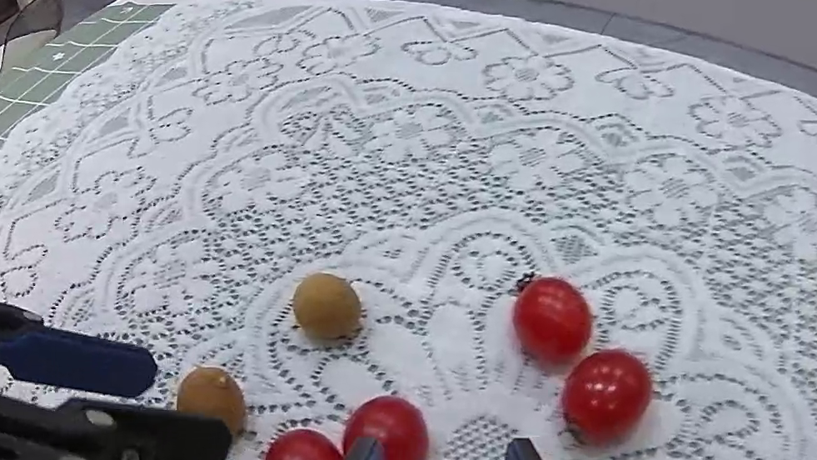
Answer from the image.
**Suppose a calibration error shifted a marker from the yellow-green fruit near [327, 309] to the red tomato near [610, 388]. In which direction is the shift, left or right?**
right

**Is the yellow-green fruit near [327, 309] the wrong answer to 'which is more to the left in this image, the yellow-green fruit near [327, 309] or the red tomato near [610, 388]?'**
no

